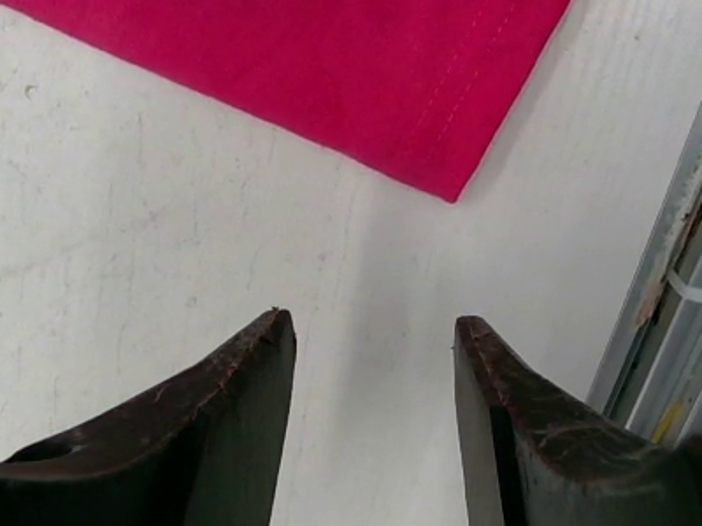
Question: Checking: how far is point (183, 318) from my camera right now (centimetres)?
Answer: roughly 23.2 centimetres

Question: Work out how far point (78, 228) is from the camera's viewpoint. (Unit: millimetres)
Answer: roughly 224 millimetres

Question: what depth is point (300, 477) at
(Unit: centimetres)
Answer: roughly 25.2 centimetres

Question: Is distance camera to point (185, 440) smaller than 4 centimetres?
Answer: no

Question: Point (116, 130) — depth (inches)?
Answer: roughly 8.3 inches

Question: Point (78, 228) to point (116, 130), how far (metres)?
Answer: roughly 0.036 metres

